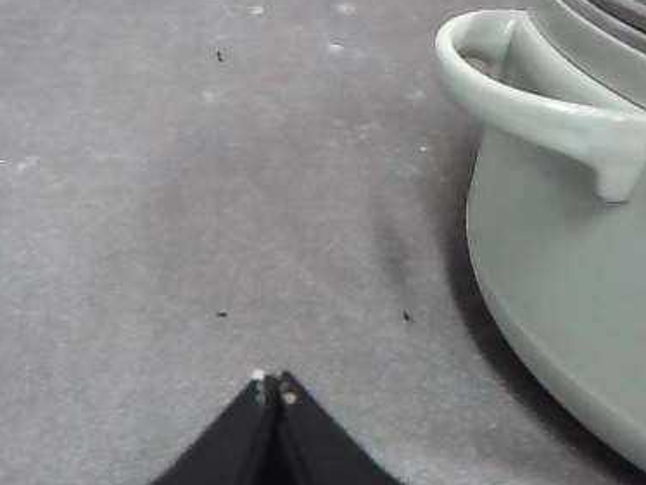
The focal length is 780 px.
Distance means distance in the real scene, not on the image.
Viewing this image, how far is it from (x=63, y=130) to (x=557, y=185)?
11.08 inches

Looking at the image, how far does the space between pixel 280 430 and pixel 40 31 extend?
480 millimetres

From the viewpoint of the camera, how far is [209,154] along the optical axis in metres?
0.401

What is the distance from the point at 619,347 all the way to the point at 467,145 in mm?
208

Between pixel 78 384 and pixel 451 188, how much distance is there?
0.659 feet

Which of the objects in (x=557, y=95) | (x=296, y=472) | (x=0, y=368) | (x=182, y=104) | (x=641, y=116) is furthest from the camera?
(x=182, y=104)

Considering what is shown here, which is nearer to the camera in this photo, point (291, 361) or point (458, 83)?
point (458, 83)

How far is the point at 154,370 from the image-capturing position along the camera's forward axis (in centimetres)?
27.8

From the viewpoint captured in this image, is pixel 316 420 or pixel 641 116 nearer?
pixel 316 420

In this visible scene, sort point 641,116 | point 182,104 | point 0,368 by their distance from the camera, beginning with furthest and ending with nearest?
point 182,104 > point 0,368 > point 641,116

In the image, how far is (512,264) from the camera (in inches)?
10.12

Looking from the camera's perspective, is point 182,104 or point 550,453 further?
point 182,104

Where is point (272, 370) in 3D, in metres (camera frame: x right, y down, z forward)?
(-0.018, 0.046, 0.281)

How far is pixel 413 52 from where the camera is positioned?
510 mm

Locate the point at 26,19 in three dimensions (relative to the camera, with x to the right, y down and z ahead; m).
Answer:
(-0.204, -0.154, 0.532)

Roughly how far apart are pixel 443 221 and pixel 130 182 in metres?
0.150

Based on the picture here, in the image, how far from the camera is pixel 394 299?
1.035 feet

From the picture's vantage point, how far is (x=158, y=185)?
0.374m

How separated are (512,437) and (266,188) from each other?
17.1 cm

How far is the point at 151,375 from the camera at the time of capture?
27.6 cm

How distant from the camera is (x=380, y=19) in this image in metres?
0.555

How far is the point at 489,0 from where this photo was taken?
0.589 metres

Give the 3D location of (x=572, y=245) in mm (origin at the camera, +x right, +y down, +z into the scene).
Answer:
(70, 1, 227)
